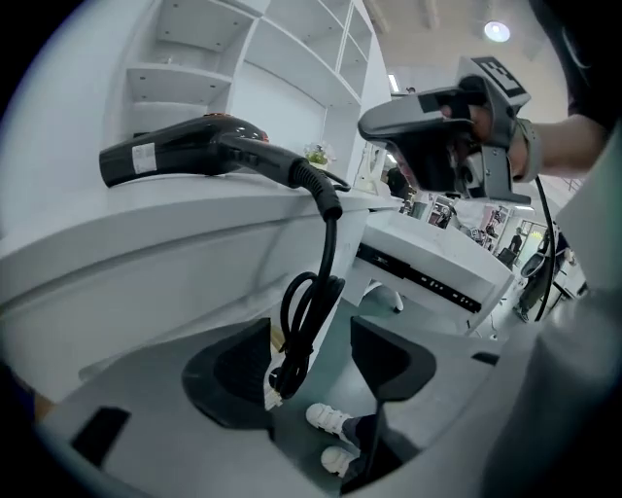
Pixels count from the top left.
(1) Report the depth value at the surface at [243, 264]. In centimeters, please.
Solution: Around 8.1 cm.
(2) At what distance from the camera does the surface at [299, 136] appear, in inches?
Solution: It's 28.8 in away.
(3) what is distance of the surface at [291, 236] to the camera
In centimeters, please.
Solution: Around 10.3 cm.
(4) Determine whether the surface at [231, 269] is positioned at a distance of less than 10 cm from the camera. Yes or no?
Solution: yes
